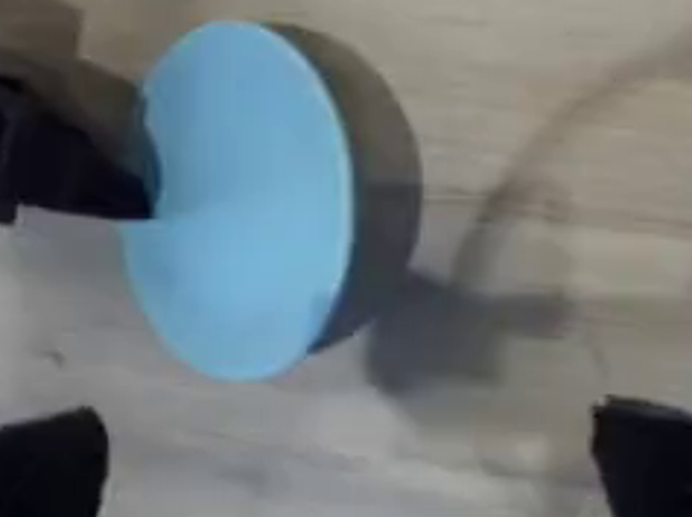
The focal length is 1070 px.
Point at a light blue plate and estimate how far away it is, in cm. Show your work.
Pixel: (243, 249)
Edge pixels: (218, 378), (268, 31)
Size in the image = sqrt((268 - 218)**2 + (378 - 31)**2) = 351 px
Actual size ~ 11.3 cm
Depth = focal length * actual size / size in the image = 1070 * 11.3 / 351 = 34.4 cm
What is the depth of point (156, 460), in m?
0.402
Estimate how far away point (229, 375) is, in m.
0.356
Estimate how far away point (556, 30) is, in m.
0.335
